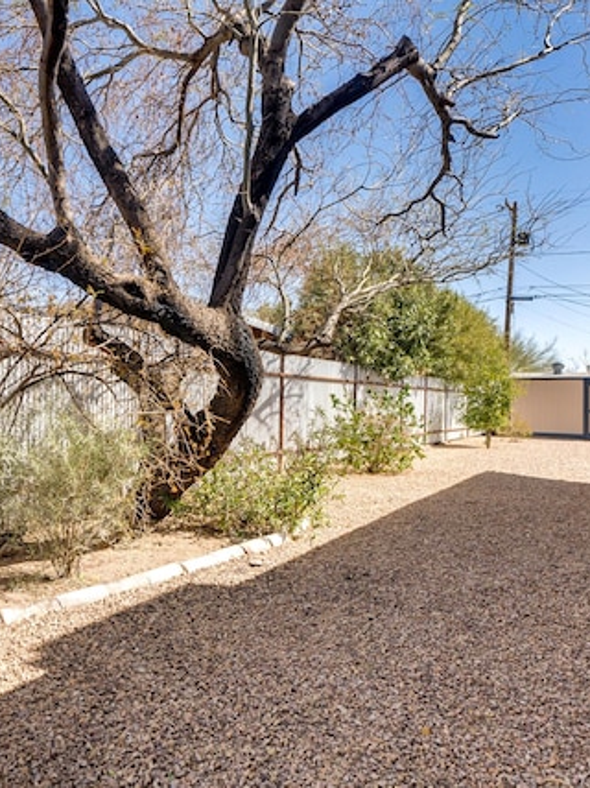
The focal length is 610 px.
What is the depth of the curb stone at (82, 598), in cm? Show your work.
Edges: (57, 603), (109, 591)
Physical span ≈ 32.9 cm
Apparent span = √((109 - 57)² + (603 - 591)²) = 53 px
Distance from the camera = focal length · physical span / apparent span = 610 · 32.9 / 53 = 378.7 cm
